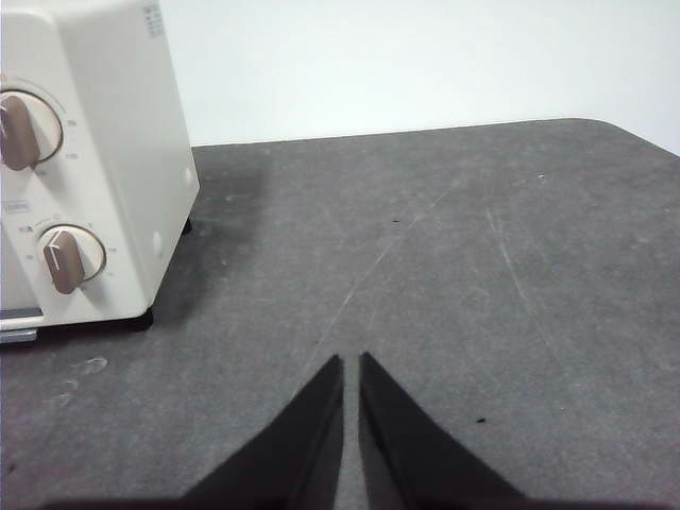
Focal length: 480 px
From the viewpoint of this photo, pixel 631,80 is 27.6 inches away.
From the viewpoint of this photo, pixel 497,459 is 9.6 inches away.
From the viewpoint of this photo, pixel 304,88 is 26.5 inches away.
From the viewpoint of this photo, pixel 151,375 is 11.9 inches away.
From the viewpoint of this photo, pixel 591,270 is 15.2 inches away.
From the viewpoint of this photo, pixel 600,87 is 27.7 inches away.
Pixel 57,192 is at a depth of 10.3 inches.
